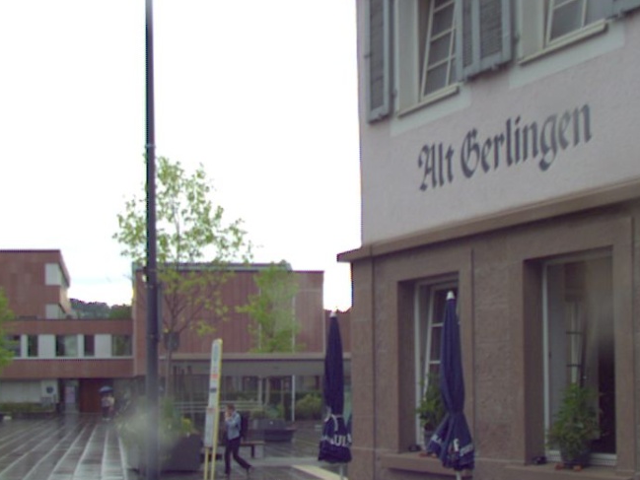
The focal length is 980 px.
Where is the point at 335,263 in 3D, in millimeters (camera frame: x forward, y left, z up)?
(9243, -136, -226)

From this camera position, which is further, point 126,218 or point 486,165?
point 126,218

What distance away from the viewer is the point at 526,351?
7.26m

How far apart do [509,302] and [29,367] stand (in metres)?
66.5

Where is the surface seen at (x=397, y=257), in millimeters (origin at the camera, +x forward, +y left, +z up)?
(8631, -660, -157)

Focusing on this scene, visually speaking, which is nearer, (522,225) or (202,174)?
(522,225)

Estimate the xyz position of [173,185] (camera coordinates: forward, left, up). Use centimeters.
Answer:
(2355, 352, 123)

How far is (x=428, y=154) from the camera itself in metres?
8.45

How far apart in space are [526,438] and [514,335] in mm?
736

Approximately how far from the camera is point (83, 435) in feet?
237

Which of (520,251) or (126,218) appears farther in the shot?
(126,218)

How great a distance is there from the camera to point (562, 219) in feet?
22.9

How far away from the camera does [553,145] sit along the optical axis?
7.24 m

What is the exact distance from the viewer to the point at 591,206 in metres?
6.73

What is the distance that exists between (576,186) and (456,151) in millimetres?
1427

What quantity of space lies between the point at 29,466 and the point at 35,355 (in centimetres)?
953

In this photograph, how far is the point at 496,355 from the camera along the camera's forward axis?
7.49 metres

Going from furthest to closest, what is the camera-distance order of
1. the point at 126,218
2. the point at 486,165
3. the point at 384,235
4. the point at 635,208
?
the point at 126,218
the point at 384,235
the point at 486,165
the point at 635,208

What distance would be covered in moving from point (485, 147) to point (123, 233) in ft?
50.7

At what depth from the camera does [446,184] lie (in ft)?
27.1

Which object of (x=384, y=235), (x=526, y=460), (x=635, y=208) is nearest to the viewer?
(x=635, y=208)

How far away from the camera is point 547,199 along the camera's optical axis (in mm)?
7207

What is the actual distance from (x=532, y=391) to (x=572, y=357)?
0.37 meters
